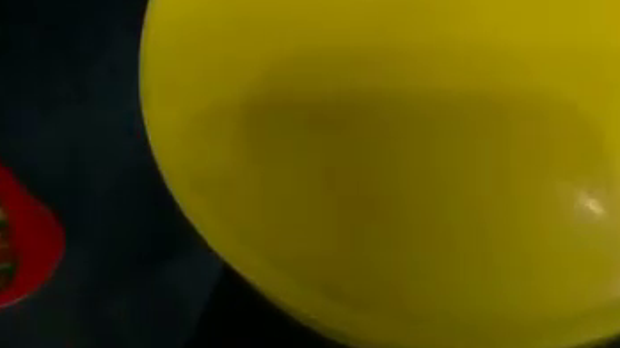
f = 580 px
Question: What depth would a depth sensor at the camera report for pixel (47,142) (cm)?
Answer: 39.8 cm

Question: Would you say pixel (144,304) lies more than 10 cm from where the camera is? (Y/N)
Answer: Y

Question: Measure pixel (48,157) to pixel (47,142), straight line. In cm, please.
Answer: 1.1 cm

